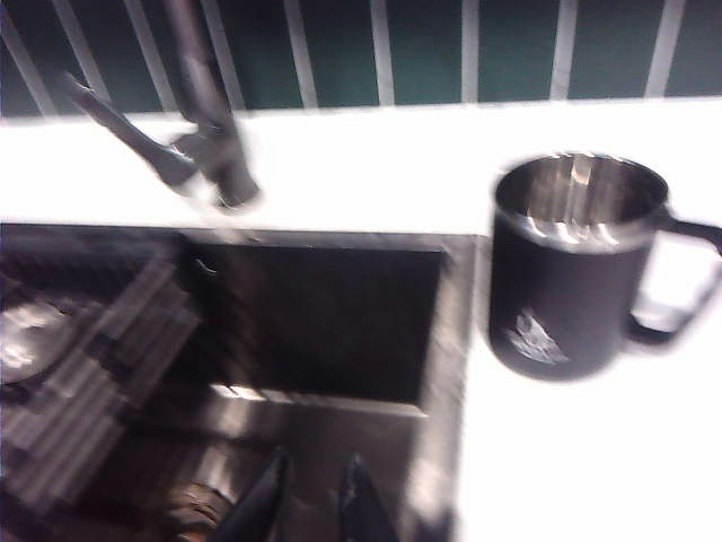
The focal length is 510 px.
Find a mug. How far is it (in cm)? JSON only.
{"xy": [573, 264], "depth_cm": 23.3}
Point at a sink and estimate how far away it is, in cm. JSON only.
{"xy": [326, 316], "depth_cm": 46.8}
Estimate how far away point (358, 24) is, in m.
0.451
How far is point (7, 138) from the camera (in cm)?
59.7
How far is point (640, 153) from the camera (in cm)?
45.7
